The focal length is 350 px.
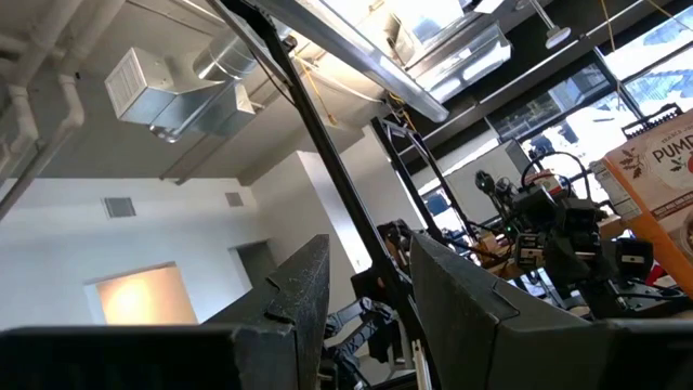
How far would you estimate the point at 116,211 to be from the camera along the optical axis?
336.2 centimetres

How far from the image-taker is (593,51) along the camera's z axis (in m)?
3.926

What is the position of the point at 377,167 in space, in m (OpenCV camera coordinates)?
(0.415, -0.345, 4.311)

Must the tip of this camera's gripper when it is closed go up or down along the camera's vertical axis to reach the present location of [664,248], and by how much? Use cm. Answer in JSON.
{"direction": "down", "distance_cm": 5.9}

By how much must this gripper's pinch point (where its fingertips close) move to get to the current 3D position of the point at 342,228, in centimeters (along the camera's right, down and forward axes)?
(-1.9, 36.8, 409.3)

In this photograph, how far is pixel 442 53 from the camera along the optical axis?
11.649 ft

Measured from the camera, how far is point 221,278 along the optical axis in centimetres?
377.4

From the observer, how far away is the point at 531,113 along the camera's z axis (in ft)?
13.666

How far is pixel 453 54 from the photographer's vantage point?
11.603ft

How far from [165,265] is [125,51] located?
6.517 feet

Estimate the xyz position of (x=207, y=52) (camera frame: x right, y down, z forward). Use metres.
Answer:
(-0.962, -1.012, 2.473)

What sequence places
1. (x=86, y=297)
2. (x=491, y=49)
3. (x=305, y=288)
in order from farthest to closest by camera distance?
(x=491, y=49) → (x=86, y=297) → (x=305, y=288)

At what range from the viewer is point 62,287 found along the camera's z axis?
2784 mm

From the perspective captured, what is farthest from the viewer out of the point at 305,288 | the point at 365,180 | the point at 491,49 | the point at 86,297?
the point at 365,180

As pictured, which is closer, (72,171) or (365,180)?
(72,171)

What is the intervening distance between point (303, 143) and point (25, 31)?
2.746 m

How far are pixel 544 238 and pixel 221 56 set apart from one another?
2423 mm

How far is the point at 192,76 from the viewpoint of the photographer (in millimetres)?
2531

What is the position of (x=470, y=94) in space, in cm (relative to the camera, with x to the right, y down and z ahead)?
(158.5, -125.7, 436.9)

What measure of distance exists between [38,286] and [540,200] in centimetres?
348.2

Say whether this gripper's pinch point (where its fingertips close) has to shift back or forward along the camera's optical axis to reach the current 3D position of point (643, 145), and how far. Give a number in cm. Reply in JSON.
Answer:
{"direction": "forward", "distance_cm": 42.1}

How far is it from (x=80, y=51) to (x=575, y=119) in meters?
4.651

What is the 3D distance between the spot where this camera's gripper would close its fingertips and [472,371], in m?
0.046

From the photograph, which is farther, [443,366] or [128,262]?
[128,262]

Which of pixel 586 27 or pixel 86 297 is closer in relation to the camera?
pixel 86 297

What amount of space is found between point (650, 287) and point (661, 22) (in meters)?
4.629

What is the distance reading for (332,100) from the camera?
371.3 centimetres
